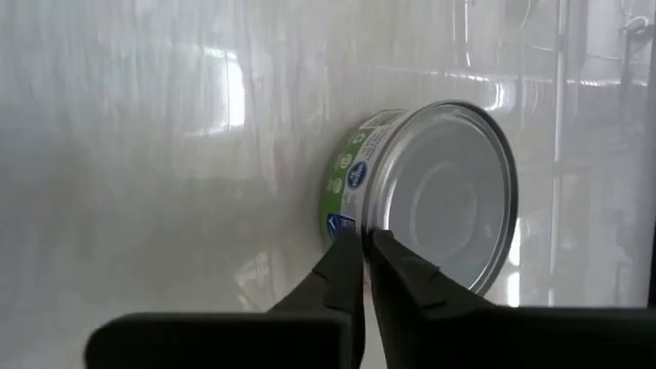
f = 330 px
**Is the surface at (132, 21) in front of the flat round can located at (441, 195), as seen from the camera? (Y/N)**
Y

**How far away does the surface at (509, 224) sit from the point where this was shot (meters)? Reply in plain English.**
That's 0.150 m.

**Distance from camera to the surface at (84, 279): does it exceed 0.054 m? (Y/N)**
Y

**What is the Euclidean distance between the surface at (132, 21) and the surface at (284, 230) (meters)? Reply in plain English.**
Approximately 0.079 m.

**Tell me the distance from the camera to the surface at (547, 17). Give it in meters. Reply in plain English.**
Approximately 0.193 m.

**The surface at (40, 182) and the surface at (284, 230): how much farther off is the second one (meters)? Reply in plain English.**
0.036 m, approximately.

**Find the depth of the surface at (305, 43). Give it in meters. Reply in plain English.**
It's 0.119 m away.

